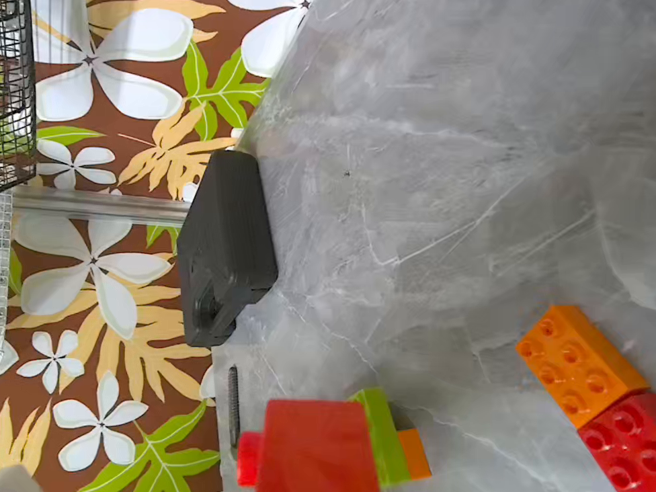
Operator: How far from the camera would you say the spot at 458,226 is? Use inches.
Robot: ~13 inches
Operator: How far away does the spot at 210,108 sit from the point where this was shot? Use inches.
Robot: ~27 inches
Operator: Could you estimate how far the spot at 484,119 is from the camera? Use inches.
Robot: ~12 inches
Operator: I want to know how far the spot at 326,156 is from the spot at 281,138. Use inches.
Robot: ~4 inches
